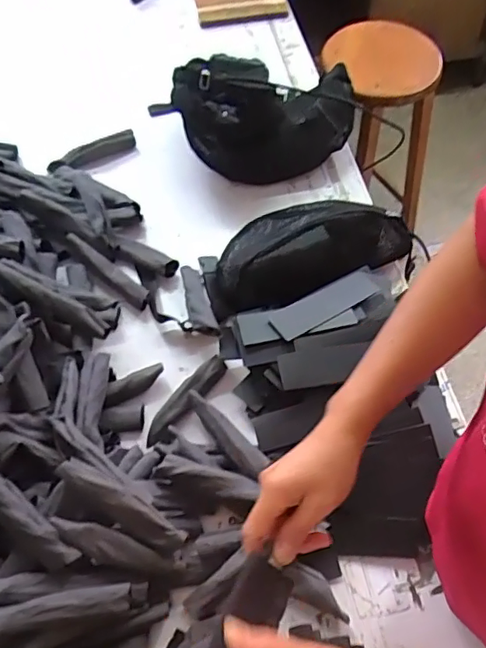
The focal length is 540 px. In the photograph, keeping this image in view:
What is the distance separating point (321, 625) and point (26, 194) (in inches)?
28.58

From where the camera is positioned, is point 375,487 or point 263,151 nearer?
point 375,487

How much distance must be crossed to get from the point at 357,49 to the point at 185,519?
1.20 m

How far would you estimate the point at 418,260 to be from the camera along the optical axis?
88.1 cm

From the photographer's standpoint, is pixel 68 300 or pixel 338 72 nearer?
pixel 68 300

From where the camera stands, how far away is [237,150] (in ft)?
3.03

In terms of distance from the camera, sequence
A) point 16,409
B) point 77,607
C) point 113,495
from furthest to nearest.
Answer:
1. point 16,409
2. point 113,495
3. point 77,607

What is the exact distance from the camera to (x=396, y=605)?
22.40 inches

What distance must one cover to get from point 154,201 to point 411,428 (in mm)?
567

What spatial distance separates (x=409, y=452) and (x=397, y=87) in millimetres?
1044

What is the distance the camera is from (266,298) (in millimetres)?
801

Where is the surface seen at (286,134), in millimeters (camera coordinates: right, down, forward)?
(76, -310, 945)

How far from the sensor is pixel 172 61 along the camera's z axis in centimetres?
161.2

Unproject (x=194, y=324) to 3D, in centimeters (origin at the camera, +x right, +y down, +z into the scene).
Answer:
(-6.4, 0.3, 74.0)

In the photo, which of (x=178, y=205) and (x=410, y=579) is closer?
(x=410, y=579)

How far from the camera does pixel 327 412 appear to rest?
18.53 inches

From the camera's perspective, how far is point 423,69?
1.35 m

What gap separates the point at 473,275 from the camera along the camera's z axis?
457 millimetres

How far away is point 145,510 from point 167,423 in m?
0.15

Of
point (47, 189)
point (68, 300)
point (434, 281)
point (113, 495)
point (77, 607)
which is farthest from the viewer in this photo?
point (47, 189)

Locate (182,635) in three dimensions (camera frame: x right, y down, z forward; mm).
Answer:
(-67, 340, 563)

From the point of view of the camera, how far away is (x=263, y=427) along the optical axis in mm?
660

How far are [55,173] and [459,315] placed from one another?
73.1cm
